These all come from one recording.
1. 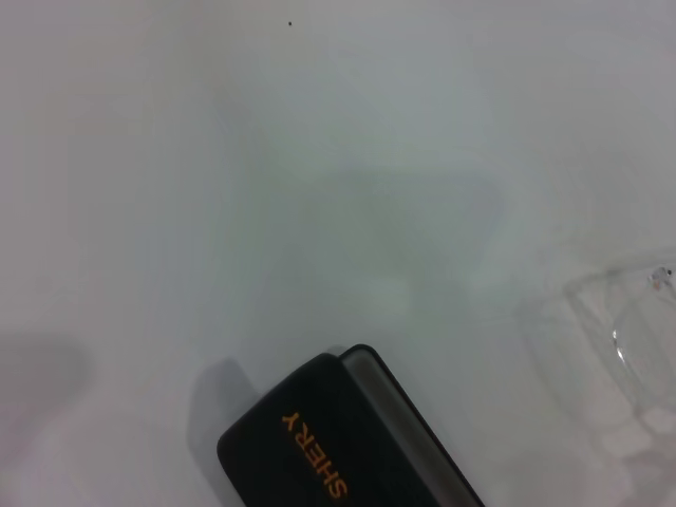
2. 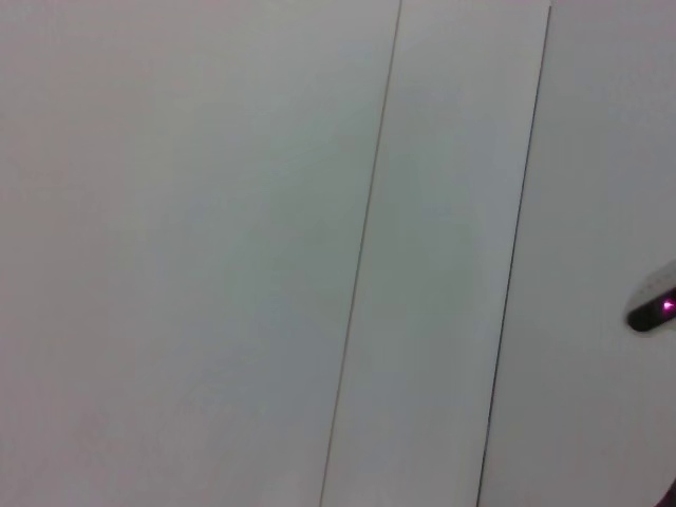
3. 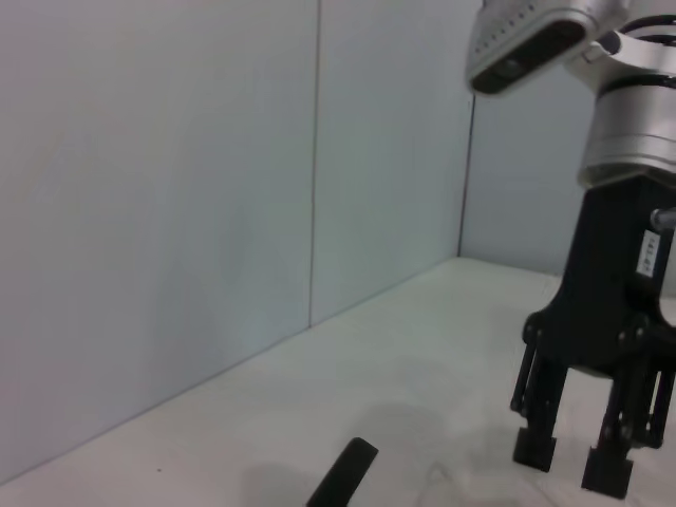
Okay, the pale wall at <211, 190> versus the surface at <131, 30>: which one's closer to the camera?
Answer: Should be the surface at <131, 30>.
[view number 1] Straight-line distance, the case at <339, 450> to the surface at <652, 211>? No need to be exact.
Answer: My estimate is 10 inches.
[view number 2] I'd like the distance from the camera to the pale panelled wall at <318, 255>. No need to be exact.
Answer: Maybe 23 inches.
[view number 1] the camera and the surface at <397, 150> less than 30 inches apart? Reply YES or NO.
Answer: YES
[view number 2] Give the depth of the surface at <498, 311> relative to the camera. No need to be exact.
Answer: Roughly 37 inches.
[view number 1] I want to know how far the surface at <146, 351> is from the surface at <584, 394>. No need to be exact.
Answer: Straight line: 8 inches.
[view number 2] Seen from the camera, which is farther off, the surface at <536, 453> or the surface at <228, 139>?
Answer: The surface at <536, 453>, it's more distant.
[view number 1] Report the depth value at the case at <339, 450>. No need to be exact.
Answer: Looks like 9 inches.
